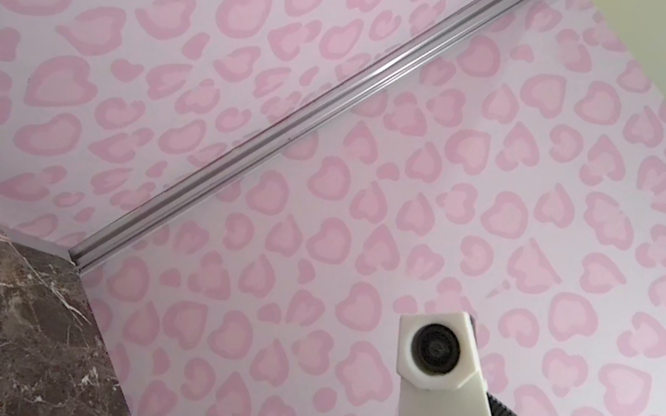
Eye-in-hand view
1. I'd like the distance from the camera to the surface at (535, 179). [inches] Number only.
31.2
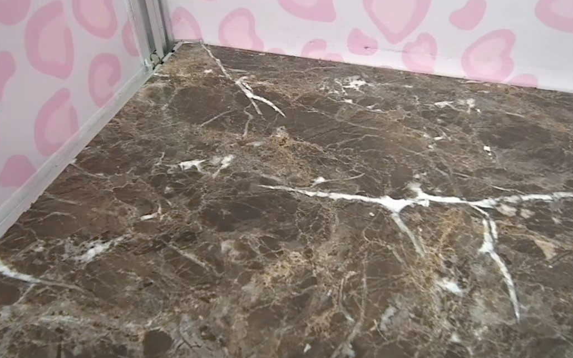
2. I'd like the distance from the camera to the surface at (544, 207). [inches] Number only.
10.8
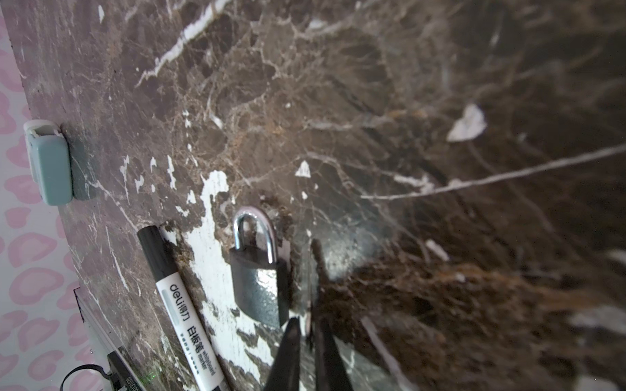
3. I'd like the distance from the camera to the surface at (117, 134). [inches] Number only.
7.2
